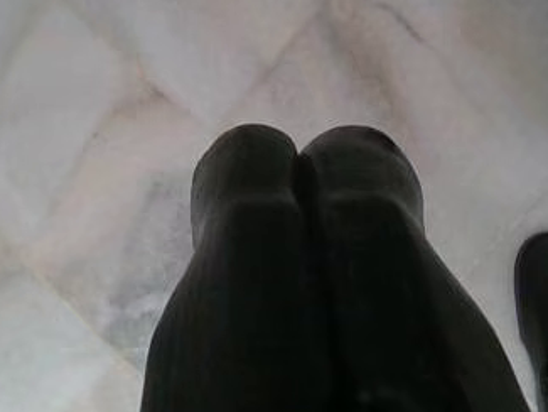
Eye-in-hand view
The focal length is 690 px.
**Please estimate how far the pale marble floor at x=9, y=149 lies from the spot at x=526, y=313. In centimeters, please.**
About 55.3 centimeters, straight-line.

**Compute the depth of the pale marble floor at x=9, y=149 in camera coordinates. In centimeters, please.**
It's roughly 76.2 centimeters from the lens.

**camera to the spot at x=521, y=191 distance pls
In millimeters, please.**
The camera is 631 millimeters from the spot at x=521, y=191.

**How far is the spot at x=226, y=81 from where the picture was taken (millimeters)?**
I'd estimate 691 millimeters.

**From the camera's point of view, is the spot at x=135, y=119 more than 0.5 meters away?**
yes

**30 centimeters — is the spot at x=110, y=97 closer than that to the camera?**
no

